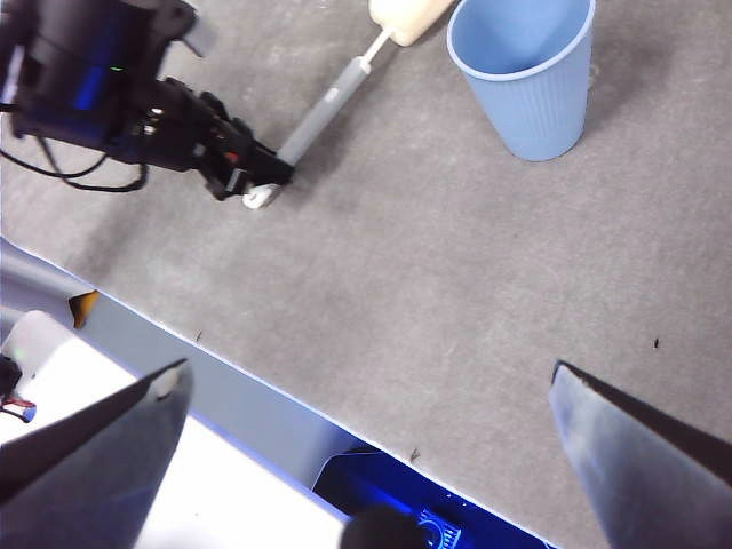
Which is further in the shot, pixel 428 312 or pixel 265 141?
pixel 265 141

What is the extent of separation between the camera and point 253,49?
22.07 inches

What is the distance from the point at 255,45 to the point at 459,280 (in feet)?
1.222

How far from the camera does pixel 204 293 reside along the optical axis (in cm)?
46.4

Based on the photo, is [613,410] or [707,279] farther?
[707,279]

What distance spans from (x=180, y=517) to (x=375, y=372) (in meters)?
0.186

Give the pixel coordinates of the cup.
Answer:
[530,70]

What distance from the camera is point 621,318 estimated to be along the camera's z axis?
31.4 centimetres

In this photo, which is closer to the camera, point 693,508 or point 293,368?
point 693,508

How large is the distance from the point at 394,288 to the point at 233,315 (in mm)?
148

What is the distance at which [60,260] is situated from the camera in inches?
22.48

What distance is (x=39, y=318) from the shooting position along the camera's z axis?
1.830ft

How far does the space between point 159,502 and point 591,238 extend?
37.4 centimetres

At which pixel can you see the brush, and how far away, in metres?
(326, 109), 0.466 metres

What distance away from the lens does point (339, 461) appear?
101.7 centimetres

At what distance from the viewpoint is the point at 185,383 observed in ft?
0.398

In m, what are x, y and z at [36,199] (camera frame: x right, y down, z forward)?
(-0.416, -0.090, 0.636)

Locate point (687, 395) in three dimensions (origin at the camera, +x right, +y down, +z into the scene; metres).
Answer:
(0.173, 0.068, 0.286)

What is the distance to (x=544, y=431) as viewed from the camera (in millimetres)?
310
